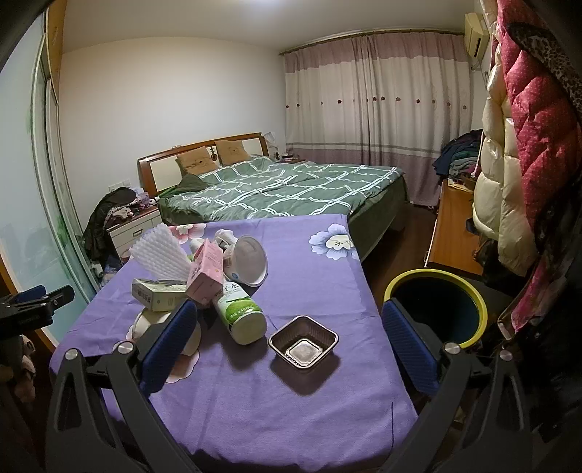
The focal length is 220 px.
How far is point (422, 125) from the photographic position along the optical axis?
2249 millimetres

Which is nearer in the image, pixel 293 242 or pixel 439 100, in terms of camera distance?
pixel 293 242

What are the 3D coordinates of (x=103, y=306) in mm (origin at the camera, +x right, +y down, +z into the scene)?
(-413, 154, 355)

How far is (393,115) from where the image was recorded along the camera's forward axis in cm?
245.8

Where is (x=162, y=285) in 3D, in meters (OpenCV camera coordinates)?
(-0.195, 0.073, 0.302)

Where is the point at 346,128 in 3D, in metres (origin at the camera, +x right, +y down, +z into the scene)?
(0.864, -1.632, 2.971)

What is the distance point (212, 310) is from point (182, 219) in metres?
1.571

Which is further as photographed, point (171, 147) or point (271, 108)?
point (271, 108)

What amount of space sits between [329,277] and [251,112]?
3323 mm

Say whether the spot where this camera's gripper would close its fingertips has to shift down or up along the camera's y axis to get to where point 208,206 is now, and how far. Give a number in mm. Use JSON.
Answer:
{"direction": "up", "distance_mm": 255}

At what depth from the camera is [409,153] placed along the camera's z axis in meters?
2.517

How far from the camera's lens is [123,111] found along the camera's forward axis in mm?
1656

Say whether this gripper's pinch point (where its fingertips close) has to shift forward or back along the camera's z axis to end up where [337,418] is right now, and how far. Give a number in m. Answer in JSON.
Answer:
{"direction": "forward", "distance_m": 0.048}

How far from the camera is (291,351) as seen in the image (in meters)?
0.270

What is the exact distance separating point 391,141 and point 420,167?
53.9 centimetres

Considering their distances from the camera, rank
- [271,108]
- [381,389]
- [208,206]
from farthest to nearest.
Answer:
[271,108], [208,206], [381,389]

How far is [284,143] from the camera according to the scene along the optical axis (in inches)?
144.56

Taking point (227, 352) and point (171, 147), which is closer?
point (227, 352)

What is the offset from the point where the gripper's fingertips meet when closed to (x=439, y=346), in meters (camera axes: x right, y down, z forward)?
(0.060, 0.007, -0.063)

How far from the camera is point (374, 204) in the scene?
1.420 m

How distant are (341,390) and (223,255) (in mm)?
296

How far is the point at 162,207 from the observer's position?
1.953 metres

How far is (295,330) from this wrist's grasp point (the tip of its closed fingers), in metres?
0.183

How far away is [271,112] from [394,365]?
12.433ft

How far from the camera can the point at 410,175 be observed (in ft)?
8.533

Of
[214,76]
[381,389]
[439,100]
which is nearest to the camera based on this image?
[381,389]

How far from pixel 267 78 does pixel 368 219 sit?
10.194ft
